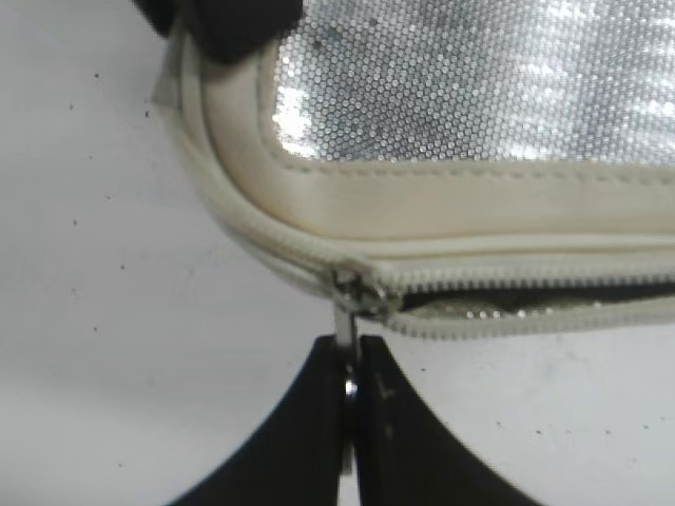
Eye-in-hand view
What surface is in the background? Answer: A pale surface with dark specks
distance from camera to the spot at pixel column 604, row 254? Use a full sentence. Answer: From where the picture was taken, the spot at pixel column 604, row 254 is about 9.5 centimetres away.
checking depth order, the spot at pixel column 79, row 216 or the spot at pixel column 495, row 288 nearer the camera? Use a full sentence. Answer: Of the spot at pixel column 79, row 216 and the spot at pixel column 495, row 288, the camera is closer to the spot at pixel column 495, row 288.
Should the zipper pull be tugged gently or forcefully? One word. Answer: Gently
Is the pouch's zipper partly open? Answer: Yes, there is a dark gap between the zipper's two rows of teeth.
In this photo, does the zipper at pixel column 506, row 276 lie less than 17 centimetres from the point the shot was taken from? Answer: Yes
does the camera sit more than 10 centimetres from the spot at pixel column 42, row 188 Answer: Yes
